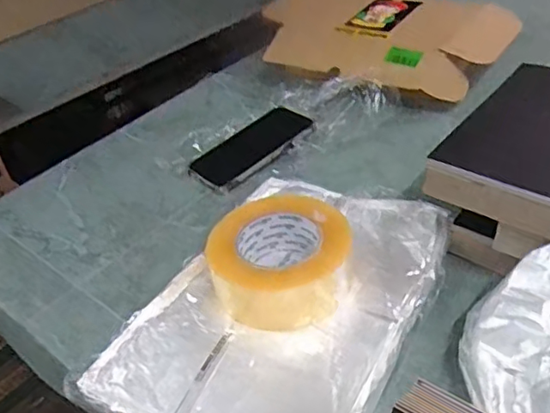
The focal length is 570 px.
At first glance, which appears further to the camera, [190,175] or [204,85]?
[204,85]

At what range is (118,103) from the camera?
1.40m

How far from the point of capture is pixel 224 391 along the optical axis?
462 millimetres

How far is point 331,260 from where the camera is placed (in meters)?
0.51

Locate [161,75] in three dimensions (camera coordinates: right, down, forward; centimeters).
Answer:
(-29.2, -33.6, 147.8)

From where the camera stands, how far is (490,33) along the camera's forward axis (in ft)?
2.74

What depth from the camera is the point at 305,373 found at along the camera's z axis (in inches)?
18.21

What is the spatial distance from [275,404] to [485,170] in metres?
0.34

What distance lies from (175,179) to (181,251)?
0.13 m

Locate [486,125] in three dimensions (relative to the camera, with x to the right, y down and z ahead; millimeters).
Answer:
(228, -87, 615)

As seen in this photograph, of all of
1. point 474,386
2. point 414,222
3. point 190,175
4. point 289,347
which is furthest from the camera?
point 190,175

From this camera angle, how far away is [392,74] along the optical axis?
0.77 m

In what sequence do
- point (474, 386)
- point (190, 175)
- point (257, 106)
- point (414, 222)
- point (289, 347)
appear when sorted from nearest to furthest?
point (474, 386) → point (289, 347) → point (414, 222) → point (190, 175) → point (257, 106)

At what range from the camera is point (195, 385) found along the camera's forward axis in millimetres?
472

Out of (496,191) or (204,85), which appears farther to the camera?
(204,85)

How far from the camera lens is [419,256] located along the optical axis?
544mm

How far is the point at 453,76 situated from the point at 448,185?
0.32 meters

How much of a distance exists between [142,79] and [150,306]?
101.4 centimetres

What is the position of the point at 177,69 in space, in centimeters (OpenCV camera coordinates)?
(-25.6, -36.0, 150.1)

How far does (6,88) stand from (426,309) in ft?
3.56

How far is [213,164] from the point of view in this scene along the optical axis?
75.2 centimetres

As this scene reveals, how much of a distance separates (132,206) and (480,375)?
0.45m

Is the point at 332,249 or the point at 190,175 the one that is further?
the point at 190,175
